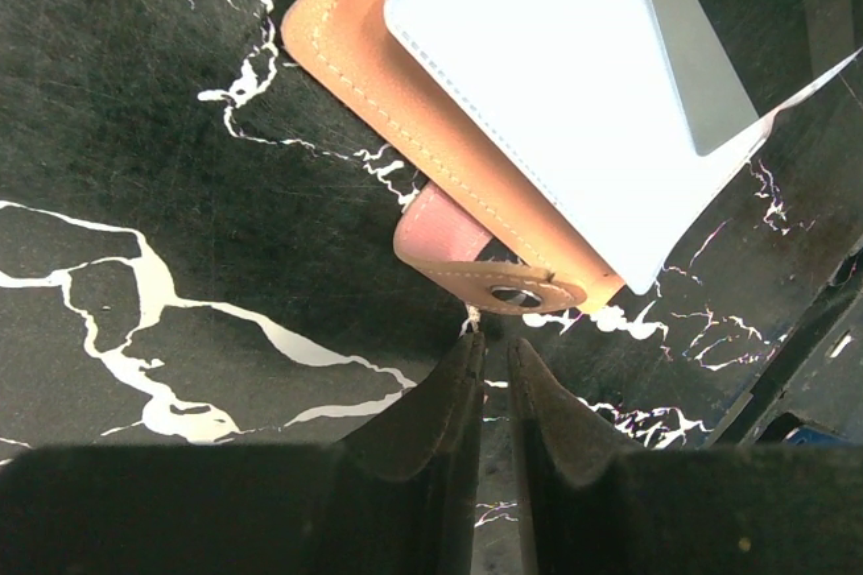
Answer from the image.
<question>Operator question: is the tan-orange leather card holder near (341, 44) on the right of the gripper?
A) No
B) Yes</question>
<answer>A)</answer>
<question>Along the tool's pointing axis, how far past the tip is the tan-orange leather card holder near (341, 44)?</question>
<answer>14 millimetres</answer>
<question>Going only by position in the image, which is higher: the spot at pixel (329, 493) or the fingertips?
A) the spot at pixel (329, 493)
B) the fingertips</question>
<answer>B)</answer>
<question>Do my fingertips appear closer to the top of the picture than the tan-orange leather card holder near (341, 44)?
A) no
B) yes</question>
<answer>A)</answer>
